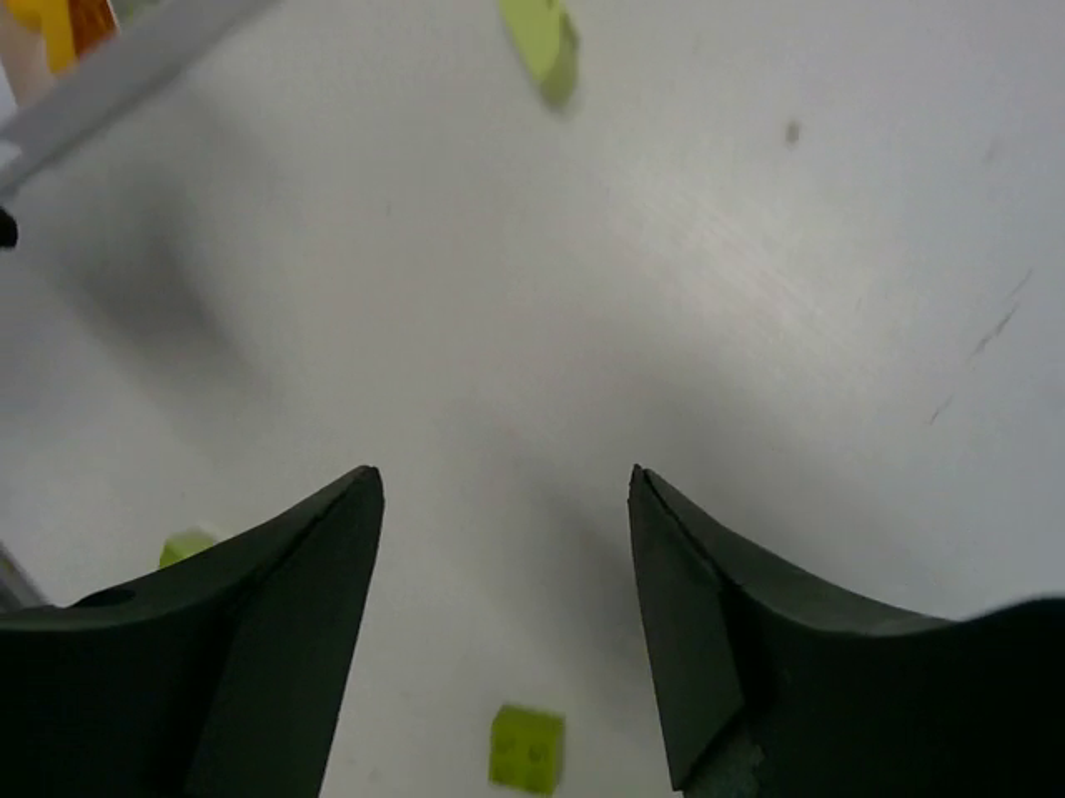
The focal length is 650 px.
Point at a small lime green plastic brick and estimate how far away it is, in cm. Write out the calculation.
Pixel: (526, 735)
Edges: (492, 743), (564, 757)
Size in the image = sqrt((564 - 492)^2 + (757 - 743)^2) = 73 px
Actual size ≈ 3.5 cm
Depth = focal length * actual size / size in the image = 650 * 3.5 / 73 = 31.2 cm
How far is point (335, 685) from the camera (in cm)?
11.9
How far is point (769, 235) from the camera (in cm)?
27.2
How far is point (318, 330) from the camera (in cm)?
34.1
